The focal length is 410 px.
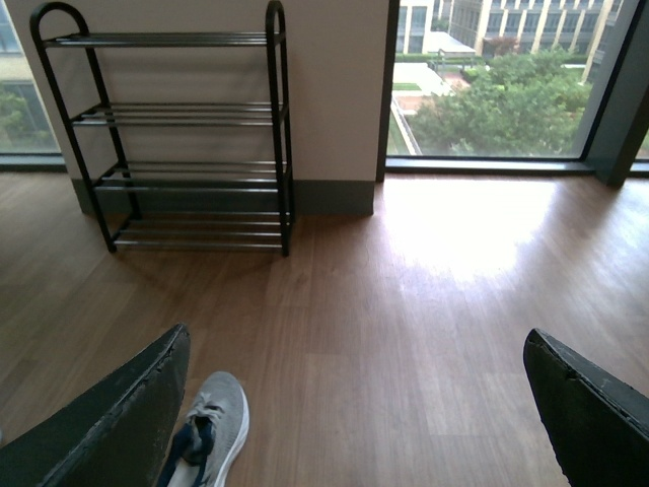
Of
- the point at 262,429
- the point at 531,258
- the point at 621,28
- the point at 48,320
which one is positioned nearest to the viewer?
the point at 262,429

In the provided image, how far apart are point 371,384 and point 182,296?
47.3 centimetres

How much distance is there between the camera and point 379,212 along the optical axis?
126.8cm

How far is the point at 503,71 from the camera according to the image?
56.18 inches

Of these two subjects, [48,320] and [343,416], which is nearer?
[343,416]

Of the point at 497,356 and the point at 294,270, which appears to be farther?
the point at 294,270

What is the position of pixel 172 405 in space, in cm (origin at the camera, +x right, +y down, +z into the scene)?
(-3.3, 3.5, 8.8)

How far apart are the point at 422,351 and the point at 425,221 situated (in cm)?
52.9

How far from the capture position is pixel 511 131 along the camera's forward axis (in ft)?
5.051

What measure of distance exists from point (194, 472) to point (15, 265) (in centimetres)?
79.2

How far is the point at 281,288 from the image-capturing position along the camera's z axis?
94.6 cm

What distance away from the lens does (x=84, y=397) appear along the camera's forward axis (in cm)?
7.0

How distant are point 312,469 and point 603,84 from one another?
1.604m

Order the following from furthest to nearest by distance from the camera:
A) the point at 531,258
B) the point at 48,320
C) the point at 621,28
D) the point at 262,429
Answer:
the point at 621,28 > the point at 531,258 > the point at 48,320 > the point at 262,429

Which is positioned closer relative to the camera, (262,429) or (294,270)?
(262,429)

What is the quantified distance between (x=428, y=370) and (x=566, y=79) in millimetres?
1277

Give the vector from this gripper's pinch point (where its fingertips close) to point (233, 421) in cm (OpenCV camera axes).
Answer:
(-15.5, 25.8, 55.0)

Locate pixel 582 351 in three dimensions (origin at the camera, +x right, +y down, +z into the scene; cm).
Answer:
(50.8, 20.3, 78.9)

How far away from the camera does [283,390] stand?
712 millimetres

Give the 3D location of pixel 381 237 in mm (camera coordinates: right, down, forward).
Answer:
(160, -30, 1140)

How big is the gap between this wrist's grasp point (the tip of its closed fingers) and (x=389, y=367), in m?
0.693

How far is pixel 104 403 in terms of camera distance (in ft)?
0.228

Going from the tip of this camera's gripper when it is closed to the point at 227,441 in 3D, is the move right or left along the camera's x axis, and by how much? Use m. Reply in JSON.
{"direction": "left", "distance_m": 0.158}

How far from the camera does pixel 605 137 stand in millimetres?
1464

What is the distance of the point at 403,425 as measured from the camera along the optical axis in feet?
2.156

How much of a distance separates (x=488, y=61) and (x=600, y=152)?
0.549m

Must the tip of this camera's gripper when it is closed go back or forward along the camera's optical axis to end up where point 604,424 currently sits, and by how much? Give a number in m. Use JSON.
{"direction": "back", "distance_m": 0.026}
